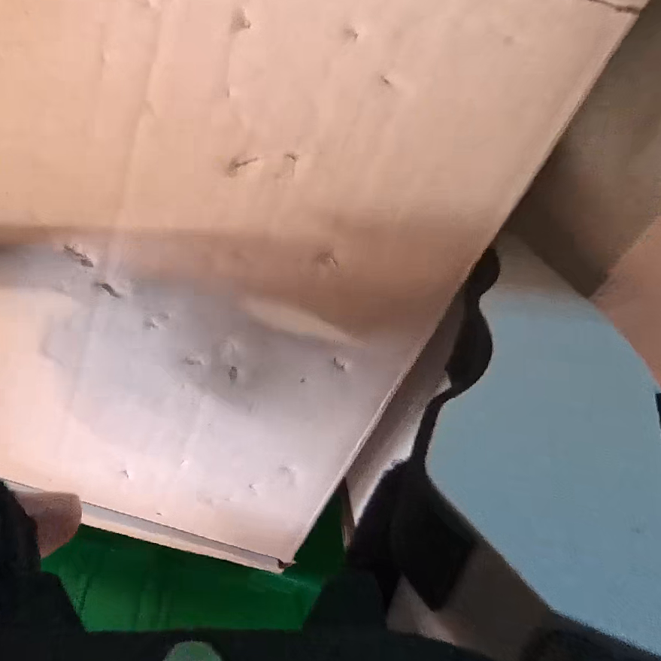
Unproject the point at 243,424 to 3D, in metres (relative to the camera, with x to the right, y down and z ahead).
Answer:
(-0.021, 0.021, 0.140)

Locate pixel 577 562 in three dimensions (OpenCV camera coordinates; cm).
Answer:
(2.4, 2.3, 7.1)

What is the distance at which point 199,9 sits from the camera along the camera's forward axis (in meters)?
0.088

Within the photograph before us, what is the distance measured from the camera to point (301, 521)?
16.0 centimetres

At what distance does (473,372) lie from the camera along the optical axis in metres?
0.102

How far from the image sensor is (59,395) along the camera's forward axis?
0.130 meters

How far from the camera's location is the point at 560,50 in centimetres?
9.9

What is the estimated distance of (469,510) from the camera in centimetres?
7.4

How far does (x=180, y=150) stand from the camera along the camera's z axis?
0.101m

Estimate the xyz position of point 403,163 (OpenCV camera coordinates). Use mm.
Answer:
(12, -29, 108)

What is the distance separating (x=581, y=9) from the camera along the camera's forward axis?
9.6 centimetres

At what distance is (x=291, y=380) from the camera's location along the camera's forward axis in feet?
0.439
